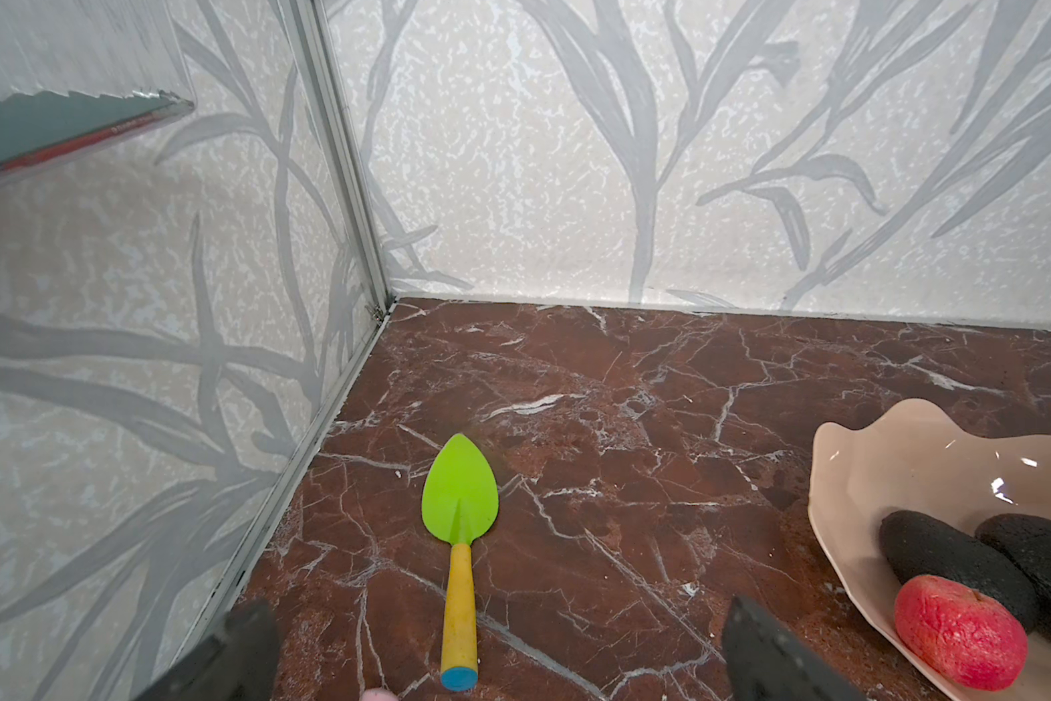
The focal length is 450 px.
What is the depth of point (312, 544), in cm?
40.9
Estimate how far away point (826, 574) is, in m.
0.36
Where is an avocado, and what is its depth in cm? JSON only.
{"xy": [923, 546], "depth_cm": 32.6}
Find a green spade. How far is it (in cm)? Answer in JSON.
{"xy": [459, 493], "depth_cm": 42.3}
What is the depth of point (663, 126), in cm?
51.9
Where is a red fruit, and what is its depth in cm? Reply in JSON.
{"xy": [959, 630], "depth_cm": 26.5}
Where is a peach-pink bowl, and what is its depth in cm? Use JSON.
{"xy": [910, 463], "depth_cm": 39.3}
